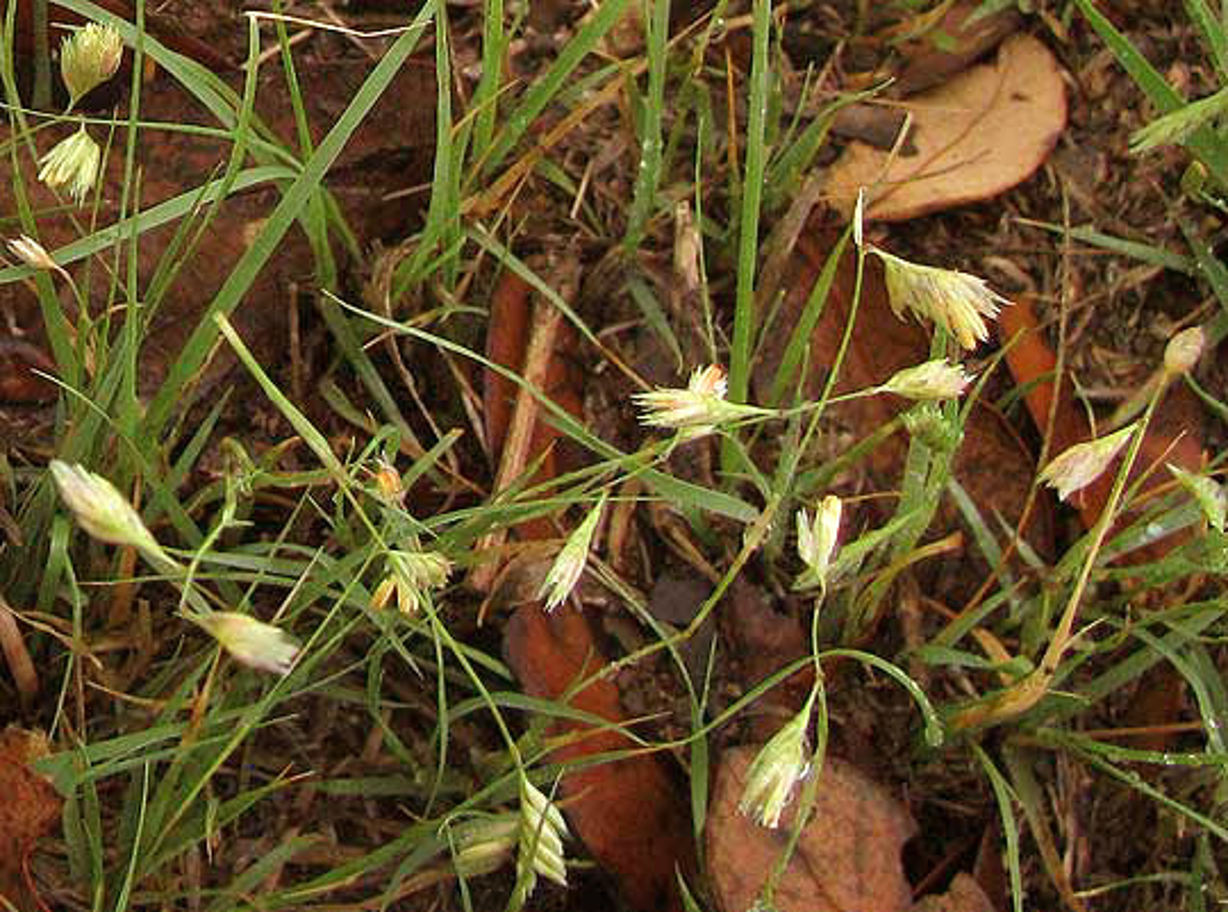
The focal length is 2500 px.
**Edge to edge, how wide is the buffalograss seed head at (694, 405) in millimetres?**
6 mm

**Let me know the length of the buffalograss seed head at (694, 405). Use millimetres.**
12 mm

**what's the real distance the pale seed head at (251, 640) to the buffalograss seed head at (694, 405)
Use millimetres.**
48 mm

